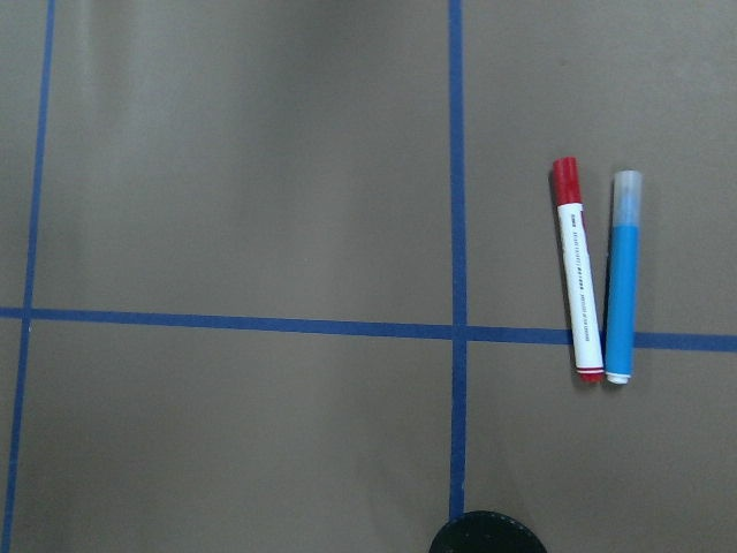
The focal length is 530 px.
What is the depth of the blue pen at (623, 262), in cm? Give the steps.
Real size ≈ 13.5 cm
Edges: (617, 384), (628, 171)
Size in pixels = √((628 - 617)² + (384 - 171)²) = 213 px
Distance from the camera = focal length · real size / size in pixels = 530 · 13.5 / 213 = 33.6 cm
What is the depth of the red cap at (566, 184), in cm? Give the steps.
Real size ≈ 3.0 cm
Edges: (563, 158), (569, 203)
Size in pixels = √((569 - 563)² + (203 - 158)²) = 45 px
Distance from the camera = focal length · real size / size in pixels = 530 · 3.0 / 45 = 35.3 cm
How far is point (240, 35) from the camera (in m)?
0.452
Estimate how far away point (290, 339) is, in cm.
41.2
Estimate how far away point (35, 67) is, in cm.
52.3
